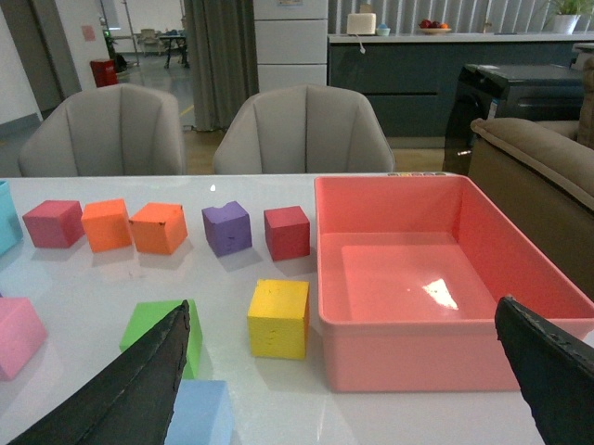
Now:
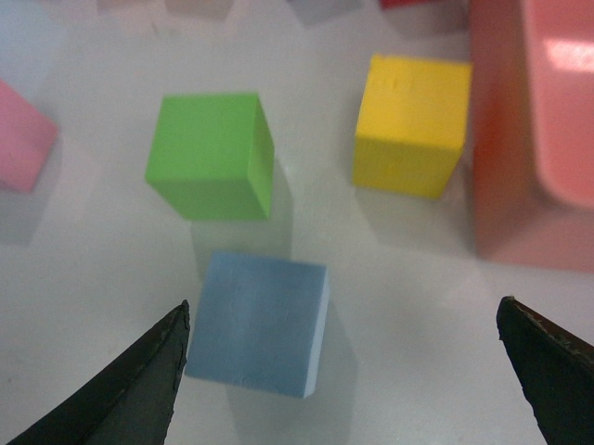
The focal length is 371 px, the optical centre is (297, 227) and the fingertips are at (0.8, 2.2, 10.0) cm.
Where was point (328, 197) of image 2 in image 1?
[236, 364]
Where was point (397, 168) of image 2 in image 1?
[274, 337]
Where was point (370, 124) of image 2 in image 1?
[255, 310]
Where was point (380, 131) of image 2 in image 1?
[261, 313]
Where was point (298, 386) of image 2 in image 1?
out of view
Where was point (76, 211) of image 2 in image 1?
[49, 388]
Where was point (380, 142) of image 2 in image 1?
[261, 318]
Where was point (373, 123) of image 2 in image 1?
[257, 310]
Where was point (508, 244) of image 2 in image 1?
[335, 369]
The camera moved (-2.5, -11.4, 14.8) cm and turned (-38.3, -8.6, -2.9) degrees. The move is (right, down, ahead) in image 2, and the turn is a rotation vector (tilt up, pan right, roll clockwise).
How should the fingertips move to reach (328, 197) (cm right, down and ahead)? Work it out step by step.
In image 1: (236, 364)
Lens distortion: small
Without the rotation = (236, 364) rotated by (38.3, 8.6, 2.9) degrees = (294, 104)
Disparity in y = 104 - 197 = -93 px
Pixels from centre = 104 - 227 = -123 px
Depth = (focal length × move down - pixels from centre × move ahead) / disparity = (371 × (-11.4) - (-123) × 14.8) / (-93) = (-4229.4 - (-1820.4)) / (-93) = -2409 / (-93) = 25.9 cm
Right of the camera = (x - centre x) × depth / focal length = (328 - 297) × 25.9 / 371 = 2.2 cm
Down from the camera = (y - centre y) × depth / focal length = (197 - 227) × 25.9 / 371 = -2.1 cm
Offset = (right, down, depth) - fingertips = (2.2, -2.1, 25.9) - (0.8, 2.2, 10.0) = (1.4, -4.3, 15.9) cm
Would closing now pinch that exact spot? no
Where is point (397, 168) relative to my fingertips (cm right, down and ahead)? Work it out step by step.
In image 1: (274, 337)
Lens distortion: small
Without the rotation = (274, 337) rotated by (38.3, 8.6, 2.9) degrees = (333, 78)
Disparity in y = 78 - 168 = -90 px
Pixels from centre = 78 - 227 = -149 px
Depth = (focal length × move down - pixels from centre × move ahead) / disparity = (371 × (-11.4) - (-149) × 14.8) / (-90) = (-4229.4 - (-2205.2)) / (-90) = -2024.2 / (-90) = 22.5 cm
Right of the camera = (x - centre x) × depth / focal length = (397 - 297) × 22.5 / 371 = 6.1 cm
Down from the camera = (y - centre y) × depth / focal length = (168 - 227) × 22.5 / 371 = -3.6 cm
Offset = (right, down, depth) - fingertips = (6.1, -3.6, 22.5) - (0.8, 2.2, 10.0) = (5.3, -5.8, 12.5) cm
Would closing now pinch that exact spot? no
